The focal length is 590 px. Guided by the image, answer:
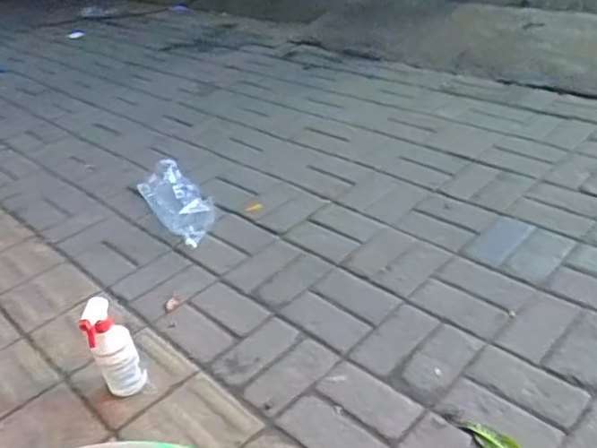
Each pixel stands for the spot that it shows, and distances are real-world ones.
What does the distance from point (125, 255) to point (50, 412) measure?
51.5cm

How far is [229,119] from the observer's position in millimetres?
2211

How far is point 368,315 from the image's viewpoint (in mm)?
1234

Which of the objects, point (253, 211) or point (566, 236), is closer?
point (566, 236)

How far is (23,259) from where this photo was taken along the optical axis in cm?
154.9

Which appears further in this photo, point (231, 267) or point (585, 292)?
point (231, 267)

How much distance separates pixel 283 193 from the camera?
1.64m

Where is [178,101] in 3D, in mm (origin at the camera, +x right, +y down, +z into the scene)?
(-485, -495, 2383)

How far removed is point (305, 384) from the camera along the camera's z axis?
110.5 cm

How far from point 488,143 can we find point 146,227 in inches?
42.37

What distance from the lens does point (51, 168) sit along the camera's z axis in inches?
78.67

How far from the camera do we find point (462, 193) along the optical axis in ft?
5.35

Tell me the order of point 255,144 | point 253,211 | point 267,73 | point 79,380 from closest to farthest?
point 79,380
point 253,211
point 255,144
point 267,73

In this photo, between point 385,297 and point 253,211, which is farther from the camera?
point 253,211

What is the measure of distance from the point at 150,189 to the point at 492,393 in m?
1.15

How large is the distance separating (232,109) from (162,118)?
273 mm

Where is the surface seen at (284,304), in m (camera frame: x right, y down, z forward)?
(-0.030, 0.176, 1.290)

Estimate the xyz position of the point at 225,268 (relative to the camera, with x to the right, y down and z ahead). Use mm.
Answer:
(-178, 108, 1433)

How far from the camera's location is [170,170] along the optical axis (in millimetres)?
1755

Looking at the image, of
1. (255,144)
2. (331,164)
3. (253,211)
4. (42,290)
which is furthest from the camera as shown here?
(255,144)

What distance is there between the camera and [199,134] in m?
2.08

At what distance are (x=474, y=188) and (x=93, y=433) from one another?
3.696ft

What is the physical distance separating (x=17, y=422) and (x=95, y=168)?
1.04m
